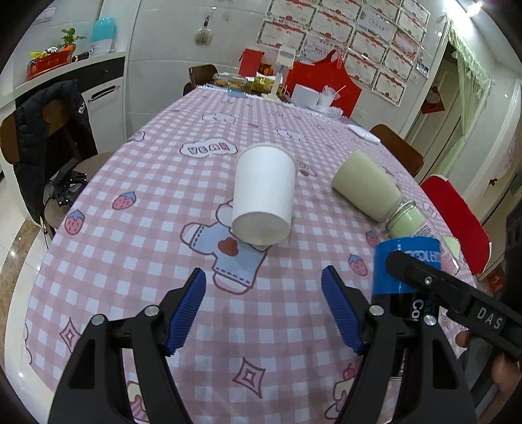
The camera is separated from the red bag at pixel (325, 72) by 82 centimeters.
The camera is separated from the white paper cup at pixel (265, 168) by 19 centimeters.
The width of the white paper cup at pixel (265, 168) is 6 centimeters.
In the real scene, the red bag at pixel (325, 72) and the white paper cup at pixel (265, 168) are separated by 101 centimeters, point to point.
